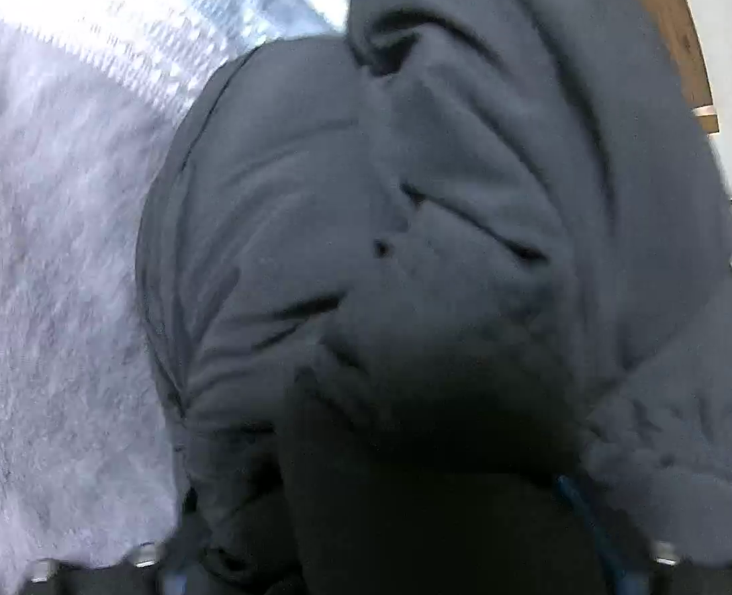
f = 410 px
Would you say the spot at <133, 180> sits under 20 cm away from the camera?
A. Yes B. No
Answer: A. Yes
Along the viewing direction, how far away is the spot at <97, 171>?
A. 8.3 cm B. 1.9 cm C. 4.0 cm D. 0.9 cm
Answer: A. 8.3 cm
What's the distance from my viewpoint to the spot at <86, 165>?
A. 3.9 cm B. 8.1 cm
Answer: B. 8.1 cm
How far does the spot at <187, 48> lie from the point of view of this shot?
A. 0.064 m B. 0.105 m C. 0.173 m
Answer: B. 0.105 m
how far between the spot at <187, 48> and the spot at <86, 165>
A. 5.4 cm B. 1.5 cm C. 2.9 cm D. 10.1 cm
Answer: A. 5.4 cm
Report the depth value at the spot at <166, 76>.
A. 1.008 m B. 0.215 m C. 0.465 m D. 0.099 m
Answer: D. 0.099 m
